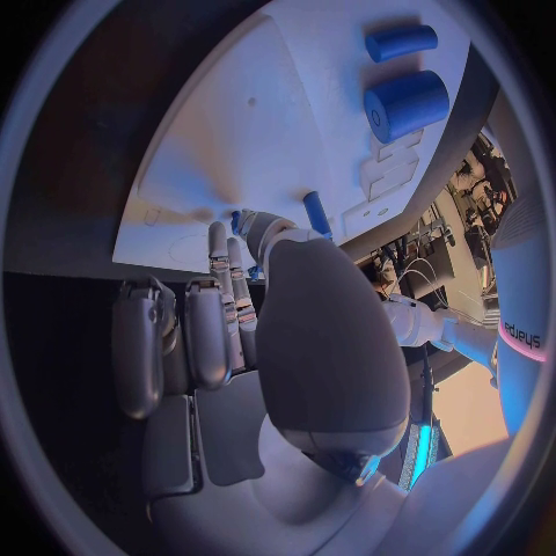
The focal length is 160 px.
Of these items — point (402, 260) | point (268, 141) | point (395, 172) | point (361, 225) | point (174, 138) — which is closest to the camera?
point (174, 138)

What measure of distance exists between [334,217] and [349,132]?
13.1 cm

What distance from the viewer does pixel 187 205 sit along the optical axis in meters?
0.112

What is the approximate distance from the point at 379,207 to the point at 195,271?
32.4 centimetres

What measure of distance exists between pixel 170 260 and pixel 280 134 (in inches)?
7.12

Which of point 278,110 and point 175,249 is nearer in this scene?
point 278,110

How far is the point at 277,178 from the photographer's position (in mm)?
125

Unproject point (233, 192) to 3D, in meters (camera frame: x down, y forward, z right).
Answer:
(-0.057, 0.122, -0.034)

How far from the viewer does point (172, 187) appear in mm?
91

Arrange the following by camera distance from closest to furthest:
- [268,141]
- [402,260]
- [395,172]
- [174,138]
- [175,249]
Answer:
[174,138]
[268,141]
[395,172]
[175,249]
[402,260]

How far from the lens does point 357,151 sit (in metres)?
0.115

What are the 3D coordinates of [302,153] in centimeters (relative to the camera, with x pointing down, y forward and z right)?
(-7.9, 10.8, 2.3)

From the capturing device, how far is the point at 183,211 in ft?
0.379

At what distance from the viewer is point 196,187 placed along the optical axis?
101 millimetres

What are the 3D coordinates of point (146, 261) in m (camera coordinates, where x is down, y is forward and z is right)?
(-0.017, 0.162, -0.164)

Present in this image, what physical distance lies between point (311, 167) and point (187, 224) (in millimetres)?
126

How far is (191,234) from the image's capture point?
0.157 m

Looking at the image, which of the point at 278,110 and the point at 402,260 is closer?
the point at 278,110

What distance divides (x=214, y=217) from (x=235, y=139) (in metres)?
0.069

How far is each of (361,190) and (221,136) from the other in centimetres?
18.3

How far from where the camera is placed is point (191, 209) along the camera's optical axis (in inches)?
4.62

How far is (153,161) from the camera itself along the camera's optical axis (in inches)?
2.71

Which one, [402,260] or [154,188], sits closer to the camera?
[154,188]
